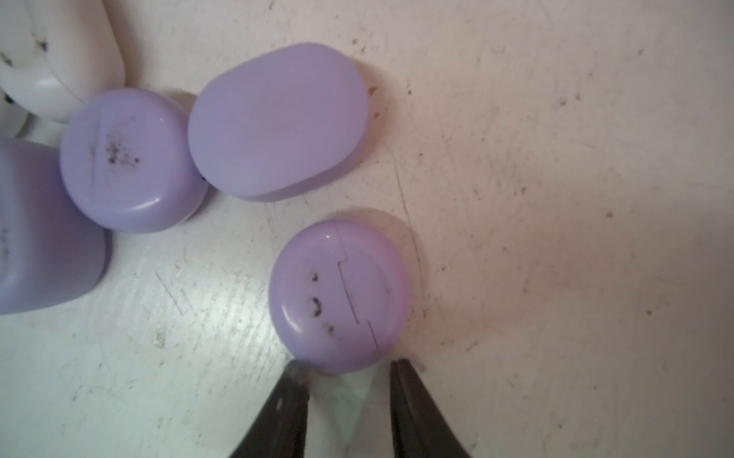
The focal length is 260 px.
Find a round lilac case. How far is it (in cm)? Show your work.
Position in the image: (340, 285)
Edge pixels: (269, 296), (410, 296)
Size in pixels = 410 − 269 = 141 px
Real size ≈ 4.8 cm
Distance = focal length × real size / size in pixels = 260 × 4.8 / 141 = 8.9 cm
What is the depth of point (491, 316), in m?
0.101
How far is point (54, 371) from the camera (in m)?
0.106
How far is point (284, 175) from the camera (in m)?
0.083
